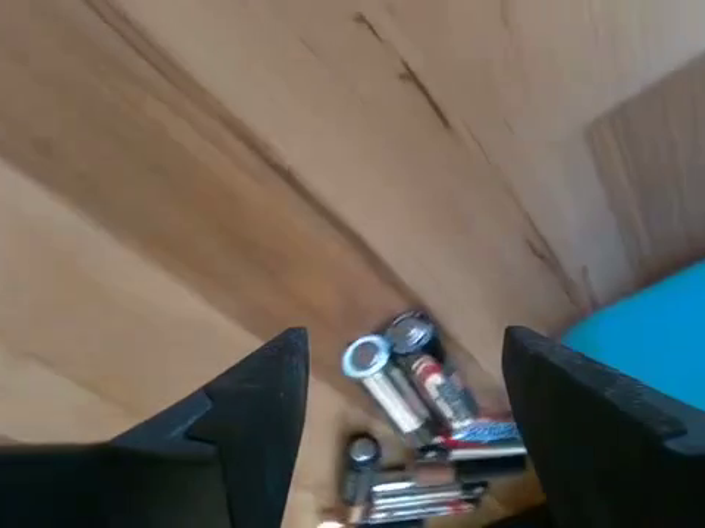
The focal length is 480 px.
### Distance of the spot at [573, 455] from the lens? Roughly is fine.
8 centimetres from the camera.

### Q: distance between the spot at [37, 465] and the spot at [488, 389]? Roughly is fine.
I'd say 16 centimetres.

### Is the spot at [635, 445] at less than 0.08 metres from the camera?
Yes

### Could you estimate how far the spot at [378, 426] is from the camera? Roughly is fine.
Close to 18 centimetres.

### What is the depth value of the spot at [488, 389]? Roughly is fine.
Somewhere near 17 centimetres.

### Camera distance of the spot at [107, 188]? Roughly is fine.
I'd say 10 centimetres.

